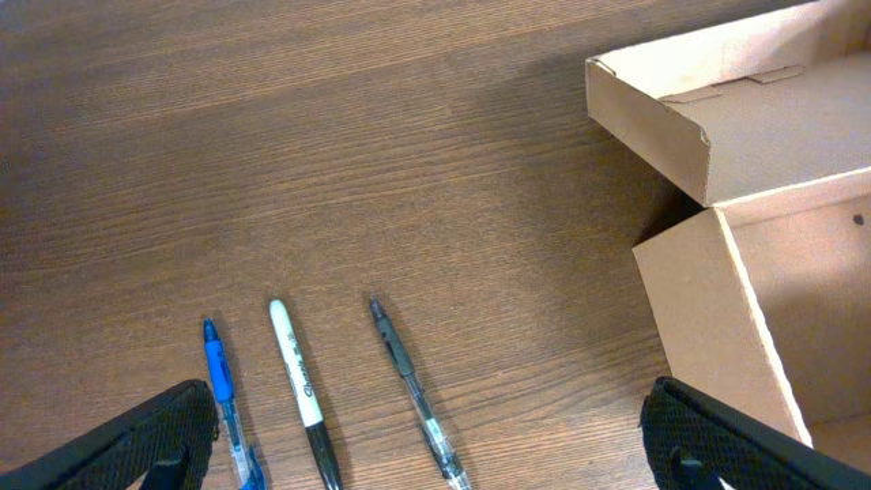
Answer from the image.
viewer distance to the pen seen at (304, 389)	28.8 centimeters
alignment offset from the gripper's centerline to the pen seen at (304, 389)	8.6 centimeters to the left, 13.9 centimeters down
